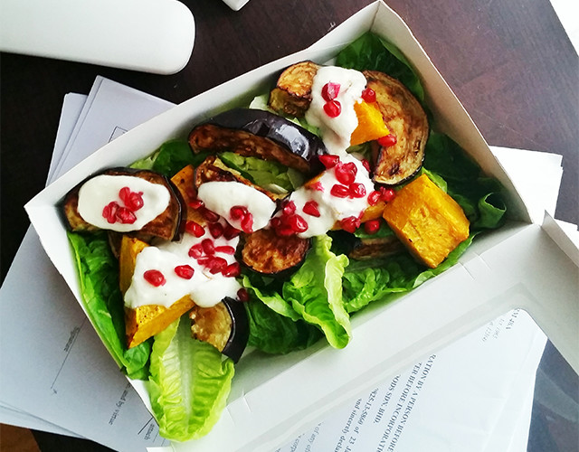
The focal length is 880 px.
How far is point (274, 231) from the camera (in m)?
0.434
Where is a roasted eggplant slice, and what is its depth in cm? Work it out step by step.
Position in the image: (260, 137)
Edges: (194, 128), (327, 150)
Size in the image = sqrt((327 - 194)**2 + (150 - 128)**2) = 135 px
True size ~ 6.4 cm
Depth = focal length * true size / size in the image = 880 * 6.4 / 135 = 41.7 cm
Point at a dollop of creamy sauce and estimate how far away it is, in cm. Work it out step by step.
Position in the image: (181, 285)
Edges: (125, 293), (234, 258)
Size in the image = sqrt((234 - 125)**2 + (293 - 258)**2) = 114 px
True size ~ 5.5 cm
Depth = focal length * true size / size in the image = 880 * 5.5 / 114 = 42.5 cm
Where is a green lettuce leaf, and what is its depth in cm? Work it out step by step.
Position in the image: (106, 301)
Edges: (82, 234), (135, 377)
Size in the image = sqrt((135 - 82)**2 + (377 - 234)**2) = 153 px
True size ~ 7.3 cm
Depth = focal length * true size / size in the image = 880 * 7.3 / 153 = 42.0 cm
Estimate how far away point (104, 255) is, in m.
0.430
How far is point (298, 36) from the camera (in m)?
0.473
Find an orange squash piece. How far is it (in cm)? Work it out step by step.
Position in the image: (145, 313)
Edges: (123, 235), (156, 334)
Size in the image = sqrt((156 - 123)**2 + (334 - 235)**2) = 104 px
True size ~ 4.9 cm
Depth = focal length * true size / size in the image = 880 * 4.9 / 104 = 41.5 cm
